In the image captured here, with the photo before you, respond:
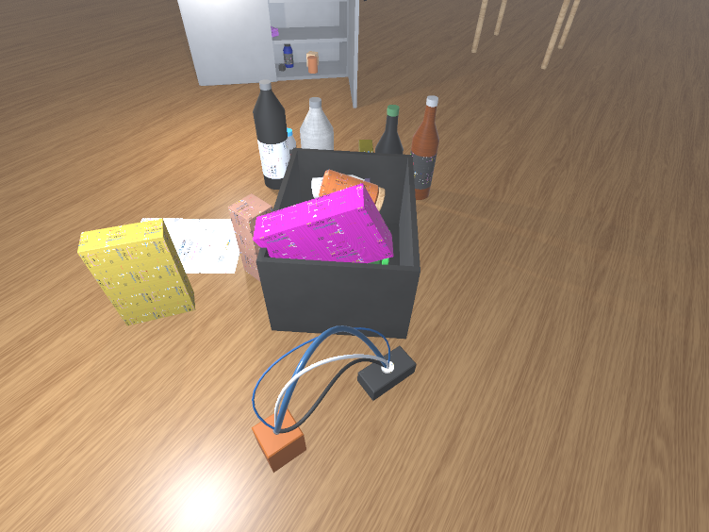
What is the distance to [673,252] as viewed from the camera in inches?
42.92

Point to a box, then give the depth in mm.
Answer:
(138, 270), 790 mm

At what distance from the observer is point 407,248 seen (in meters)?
0.852

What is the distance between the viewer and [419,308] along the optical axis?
36.81 inches

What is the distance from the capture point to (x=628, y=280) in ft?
3.321

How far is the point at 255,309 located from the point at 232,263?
16.8cm

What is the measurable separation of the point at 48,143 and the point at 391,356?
141.9cm

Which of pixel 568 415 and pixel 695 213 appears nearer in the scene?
pixel 568 415

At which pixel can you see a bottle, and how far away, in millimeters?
[425, 150], 1105 millimeters

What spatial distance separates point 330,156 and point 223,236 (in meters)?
0.368

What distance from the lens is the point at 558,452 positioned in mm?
714

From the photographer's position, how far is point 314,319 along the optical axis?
2.770 ft

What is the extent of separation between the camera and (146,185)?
1247mm

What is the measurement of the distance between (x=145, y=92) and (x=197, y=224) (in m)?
0.947

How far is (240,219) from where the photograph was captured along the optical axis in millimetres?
854

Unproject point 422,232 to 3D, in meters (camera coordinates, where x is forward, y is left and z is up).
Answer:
(1.124, -0.194, 0.095)

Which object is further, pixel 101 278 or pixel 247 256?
pixel 247 256

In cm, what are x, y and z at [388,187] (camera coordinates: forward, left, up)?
(105.3, -9.2, 20.9)
